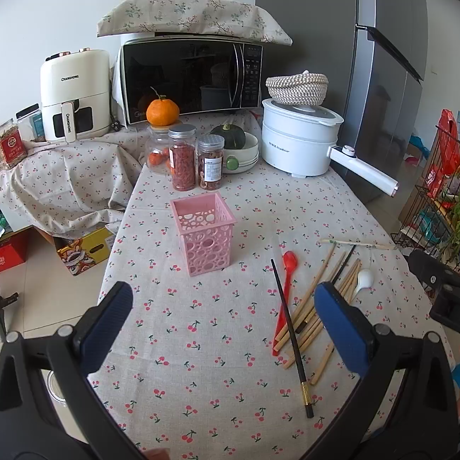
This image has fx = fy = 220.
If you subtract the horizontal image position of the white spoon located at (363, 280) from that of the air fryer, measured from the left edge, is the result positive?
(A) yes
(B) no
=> (B)
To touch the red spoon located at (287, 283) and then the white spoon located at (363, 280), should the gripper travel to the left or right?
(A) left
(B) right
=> (B)
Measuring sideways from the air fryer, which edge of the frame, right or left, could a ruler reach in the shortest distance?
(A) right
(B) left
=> (B)
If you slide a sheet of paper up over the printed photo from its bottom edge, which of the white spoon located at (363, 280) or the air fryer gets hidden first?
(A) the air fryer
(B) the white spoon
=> (B)
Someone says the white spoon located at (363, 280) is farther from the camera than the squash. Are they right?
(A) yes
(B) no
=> (B)
